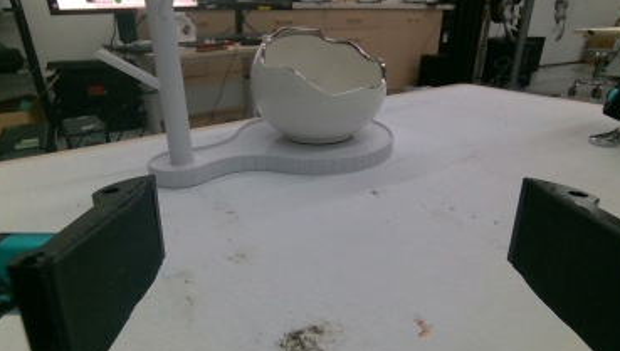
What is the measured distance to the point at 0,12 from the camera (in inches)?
91.26

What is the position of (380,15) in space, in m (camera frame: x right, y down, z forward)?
(0.572, -1.299, 2.961)

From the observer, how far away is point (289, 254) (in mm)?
222

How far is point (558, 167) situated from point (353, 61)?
22.7 cm

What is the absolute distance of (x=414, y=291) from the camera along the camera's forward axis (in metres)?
0.193

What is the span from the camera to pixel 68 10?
1.335 meters

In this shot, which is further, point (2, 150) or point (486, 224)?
point (2, 150)

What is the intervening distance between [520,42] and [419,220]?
11.926ft

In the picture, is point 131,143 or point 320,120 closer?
point 320,120

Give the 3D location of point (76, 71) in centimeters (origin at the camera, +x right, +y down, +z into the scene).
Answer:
(-137.4, -61.3, 208.2)

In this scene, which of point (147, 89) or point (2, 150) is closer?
point (2, 150)

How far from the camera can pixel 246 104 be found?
2.092m

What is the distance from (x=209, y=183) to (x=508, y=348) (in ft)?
0.785

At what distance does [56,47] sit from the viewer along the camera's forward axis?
7.862 feet

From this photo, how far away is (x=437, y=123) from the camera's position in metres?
0.479

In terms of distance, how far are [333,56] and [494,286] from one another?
0.958 feet

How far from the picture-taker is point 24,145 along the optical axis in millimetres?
1263

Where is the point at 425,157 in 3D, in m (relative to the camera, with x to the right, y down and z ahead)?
(0.117, -0.019, 0.371)

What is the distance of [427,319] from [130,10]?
1.695m

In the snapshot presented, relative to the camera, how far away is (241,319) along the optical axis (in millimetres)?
174

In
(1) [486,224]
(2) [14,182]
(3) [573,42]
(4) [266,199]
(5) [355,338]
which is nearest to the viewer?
(5) [355,338]

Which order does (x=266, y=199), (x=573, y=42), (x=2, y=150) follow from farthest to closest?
(x=573, y=42)
(x=2, y=150)
(x=266, y=199)
